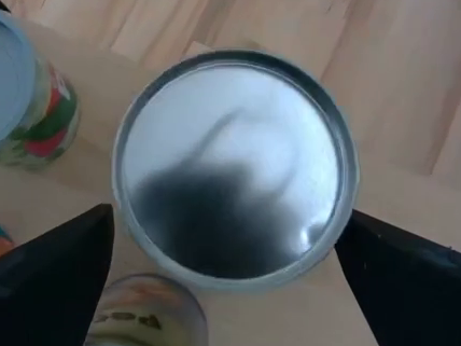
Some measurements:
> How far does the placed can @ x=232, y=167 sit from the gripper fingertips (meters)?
0.025
